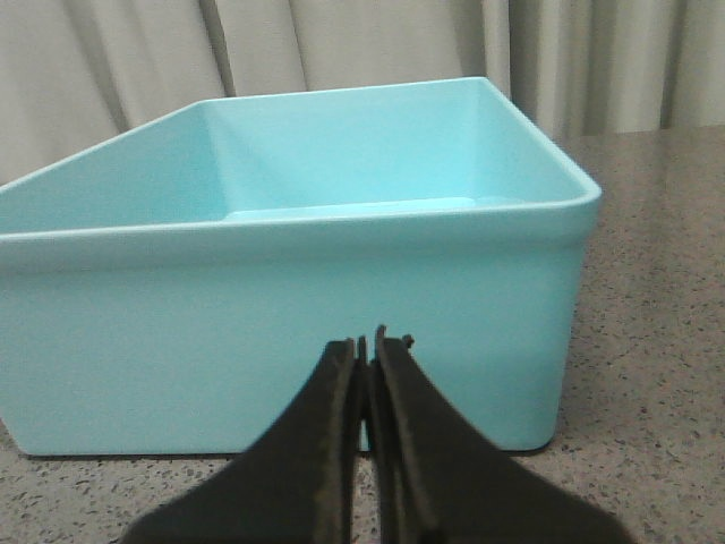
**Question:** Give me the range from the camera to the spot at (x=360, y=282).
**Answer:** Approx. 18.3cm

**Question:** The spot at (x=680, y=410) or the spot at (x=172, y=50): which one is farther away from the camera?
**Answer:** The spot at (x=172, y=50)

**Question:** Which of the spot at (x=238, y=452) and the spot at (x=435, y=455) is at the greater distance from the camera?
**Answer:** The spot at (x=238, y=452)

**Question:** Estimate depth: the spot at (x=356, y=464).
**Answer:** Approx. 10.6cm

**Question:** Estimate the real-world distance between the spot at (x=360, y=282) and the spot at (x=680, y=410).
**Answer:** Approx. 14.3cm

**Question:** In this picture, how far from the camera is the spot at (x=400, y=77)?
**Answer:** Approx. 63.9cm

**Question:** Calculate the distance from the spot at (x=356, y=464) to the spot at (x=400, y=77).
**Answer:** Approx. 58.5cm

